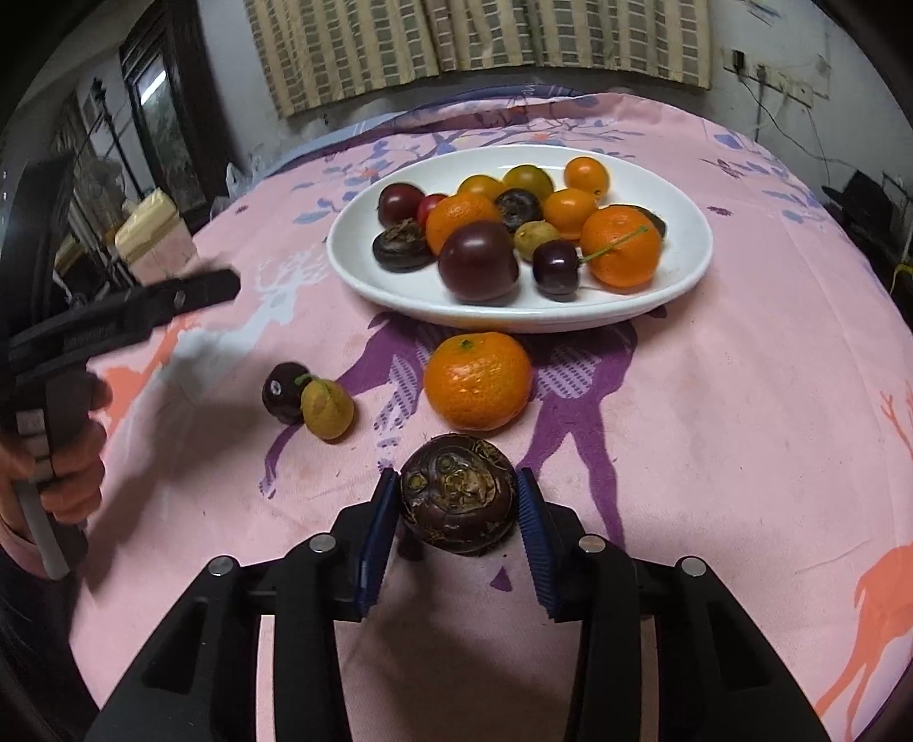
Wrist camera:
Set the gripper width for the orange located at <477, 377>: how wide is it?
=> Approx. 1.7 inches
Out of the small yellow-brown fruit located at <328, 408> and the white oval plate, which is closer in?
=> The small yellow-brown fruit
